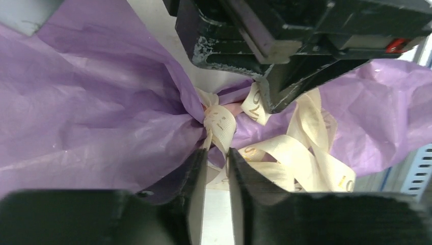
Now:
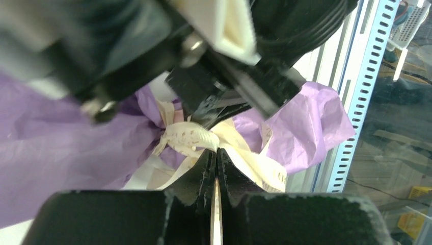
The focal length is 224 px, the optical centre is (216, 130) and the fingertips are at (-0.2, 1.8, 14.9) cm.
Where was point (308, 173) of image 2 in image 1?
[372, 180]
